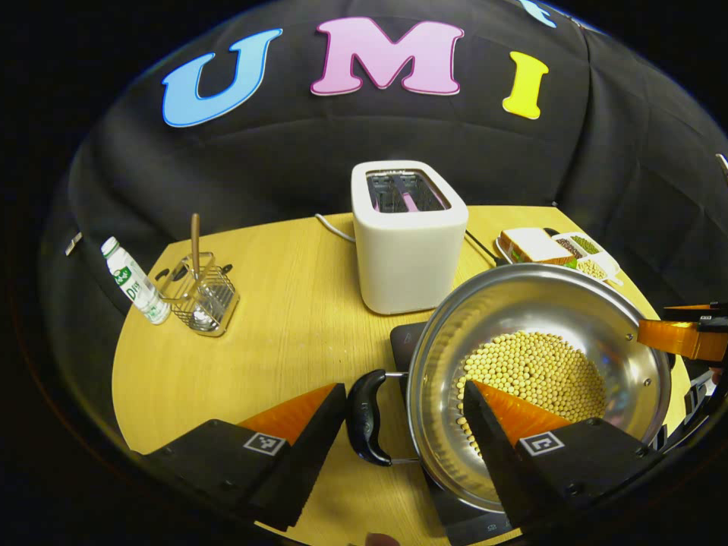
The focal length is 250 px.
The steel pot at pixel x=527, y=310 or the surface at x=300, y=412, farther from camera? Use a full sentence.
Depth comparison of the steel pot at pixel x=527, y=310 and the surface at x=300, y=412: the farther is the steel pot at pixel x=527, y=310.
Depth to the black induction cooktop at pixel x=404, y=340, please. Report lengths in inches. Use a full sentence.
The black induction cooktop at pixel x=404, y=340 lies at roughly 9.4 inches from the camera.
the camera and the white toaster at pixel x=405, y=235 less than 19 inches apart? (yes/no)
Yes.
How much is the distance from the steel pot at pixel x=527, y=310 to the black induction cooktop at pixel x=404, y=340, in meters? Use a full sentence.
As the crow flies, the steel pot at pixel x=527, y=310 to the black induction cooktop at pixel x=404, y=340 is 0.130 meters.
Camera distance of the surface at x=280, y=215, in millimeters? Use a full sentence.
The distance between the lens and the surface at x=280, y=215 is 663 millimeters.
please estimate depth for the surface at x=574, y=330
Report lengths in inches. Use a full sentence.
The z-distance from the camera to the surface at x=574, y=330 is 7.0 inches.
